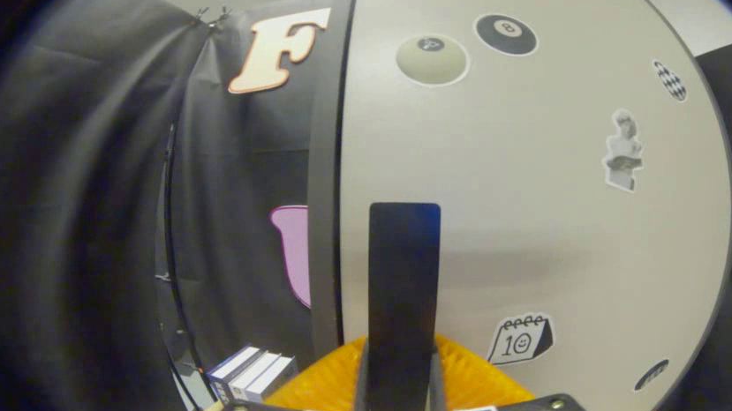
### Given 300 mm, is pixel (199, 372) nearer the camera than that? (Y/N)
N

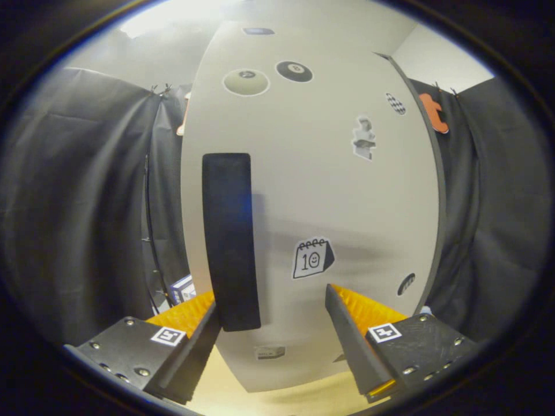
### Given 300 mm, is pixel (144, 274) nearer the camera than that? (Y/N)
N

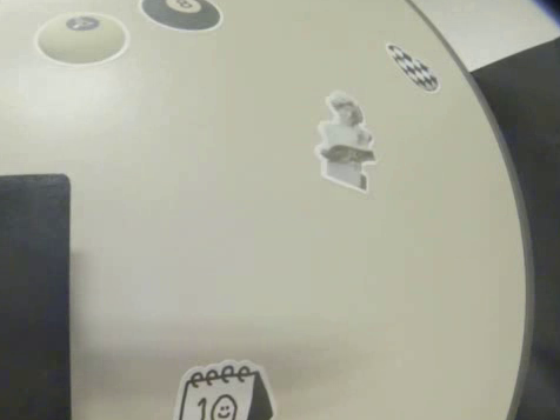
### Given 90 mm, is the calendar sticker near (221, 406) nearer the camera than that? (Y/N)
N

